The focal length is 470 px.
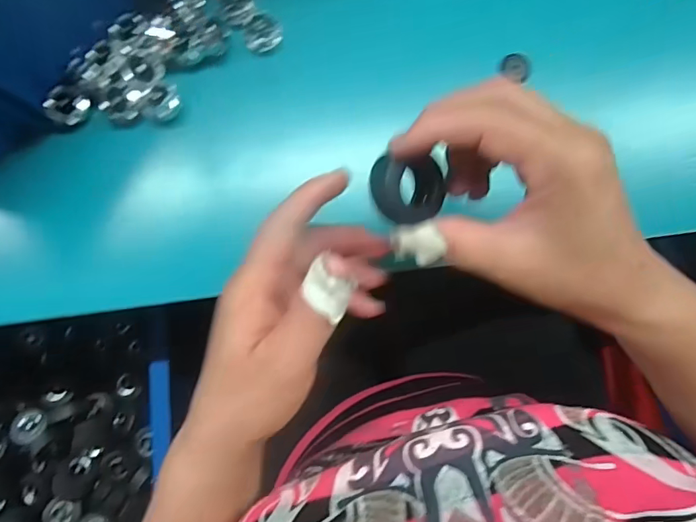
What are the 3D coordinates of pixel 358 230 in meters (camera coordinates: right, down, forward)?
(0.006, -0.017, 0.265)

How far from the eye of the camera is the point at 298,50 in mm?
385

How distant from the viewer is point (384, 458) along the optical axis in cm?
24.8

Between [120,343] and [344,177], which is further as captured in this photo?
[120,343]

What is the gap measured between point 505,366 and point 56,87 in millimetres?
482

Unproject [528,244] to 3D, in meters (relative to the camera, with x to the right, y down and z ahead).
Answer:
(0.081, -0.007, 0.211)

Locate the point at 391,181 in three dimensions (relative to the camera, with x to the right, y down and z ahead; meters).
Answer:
(0.020, -0.036, 0.215)

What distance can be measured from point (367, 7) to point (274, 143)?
14.0 centimetres

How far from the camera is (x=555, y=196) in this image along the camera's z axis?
19.6cm

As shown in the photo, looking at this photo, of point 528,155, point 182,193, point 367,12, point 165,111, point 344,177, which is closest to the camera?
point 528,155

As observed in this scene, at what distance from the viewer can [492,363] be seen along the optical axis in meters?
0.528

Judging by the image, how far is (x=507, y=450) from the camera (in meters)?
0.234

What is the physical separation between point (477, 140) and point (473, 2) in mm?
260

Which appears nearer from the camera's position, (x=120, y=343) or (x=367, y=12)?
(x=367, y=12)

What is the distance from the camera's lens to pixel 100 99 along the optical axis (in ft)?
1.025

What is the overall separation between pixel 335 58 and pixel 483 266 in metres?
0.270

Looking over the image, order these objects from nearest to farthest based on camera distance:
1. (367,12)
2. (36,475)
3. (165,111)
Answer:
(165,111) < (367,12) < (36,475)

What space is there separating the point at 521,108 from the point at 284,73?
0.251 m

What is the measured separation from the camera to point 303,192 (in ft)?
0.779

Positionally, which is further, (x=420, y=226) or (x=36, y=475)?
(x=36, y=475)

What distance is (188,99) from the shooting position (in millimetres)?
337

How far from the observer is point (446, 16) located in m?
0.402

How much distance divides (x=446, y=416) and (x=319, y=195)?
169 mm
